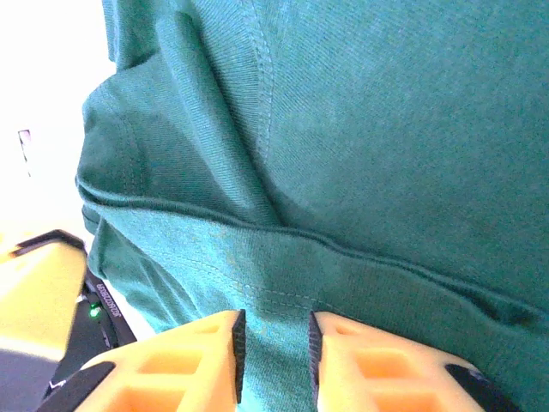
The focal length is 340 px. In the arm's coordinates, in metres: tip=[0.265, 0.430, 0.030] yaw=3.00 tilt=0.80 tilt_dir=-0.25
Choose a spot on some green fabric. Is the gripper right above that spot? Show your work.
Green fabric: pixel (292, 158)
Spot straight below the gripper: (284, 322)
Offset right in the picture ≈ -0.008 m, after correcting for the viewing angle (in raw pixels, the point is right of the landing spot)
Offset up in the picture ≈ 0.044 m
Picture right, in the arm's axes = (cos(yaw), sin(yaw)) = (cos(3.00), sin(3.00)) = (-0.990, 0.141)
Picture up, in the arm's axes = (-sin(yaw), cos(yaw)) = (-0.141, -0.990)
Move = offset right × picture right + offset up × picture up = -0.008 × (-0.990, 0.141) + 0.044 × (-0.141, -0.990) = (0.002, -0.045) m
Target = tip + move = (0.265, 0.430) + (0.002, -0.045) = (0.267, 0.385) m
Distance to move = √(0.002² + (-0.045)²) = 0.045 m
Lined up (within 0.02 m)? 0.045 ≥ 0.02, so no
